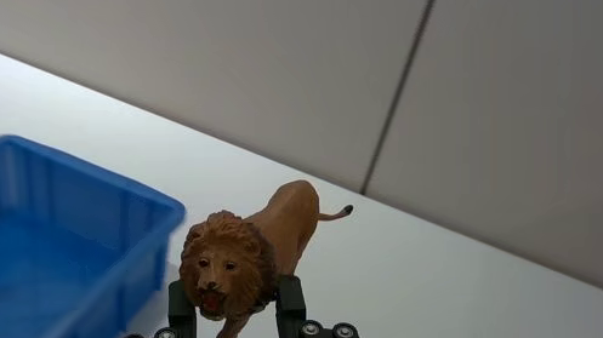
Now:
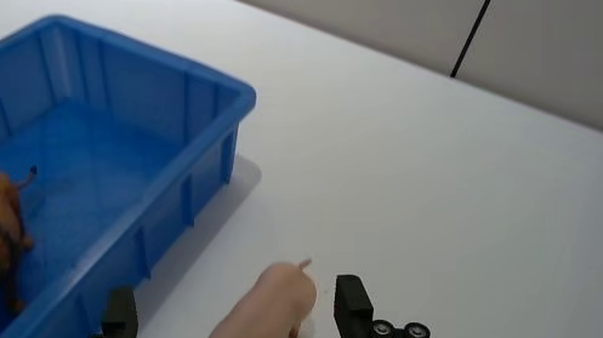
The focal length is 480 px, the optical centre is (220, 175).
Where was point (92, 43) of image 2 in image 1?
[41, 161]
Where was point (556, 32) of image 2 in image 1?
[439, 160]
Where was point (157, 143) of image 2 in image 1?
[95, 252]
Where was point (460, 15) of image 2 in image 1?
[364, 143]
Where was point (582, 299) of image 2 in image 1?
out of view
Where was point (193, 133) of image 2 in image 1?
[129, 244]
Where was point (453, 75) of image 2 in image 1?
[362, 192]
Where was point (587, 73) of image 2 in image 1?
[467, 194]
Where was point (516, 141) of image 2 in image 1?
[415, 251]
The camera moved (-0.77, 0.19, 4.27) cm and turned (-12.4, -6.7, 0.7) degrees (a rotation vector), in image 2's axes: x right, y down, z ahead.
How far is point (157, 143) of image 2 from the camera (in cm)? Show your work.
Match in image 1: (95, 252)
Lens distortion: small
Corrected for the turn = (95, 252) rotated by (12.4, 6.7, -0.7) degrees = (155, 148)
Parallax in y = 148 − 143 = 5 px, too small to triangulate
Depth by eye ≈ 36.9 cm
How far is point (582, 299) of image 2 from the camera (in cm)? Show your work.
Match in image 1: out of view, so can't triangulate
Depth by eye ≈ 29.7 cm
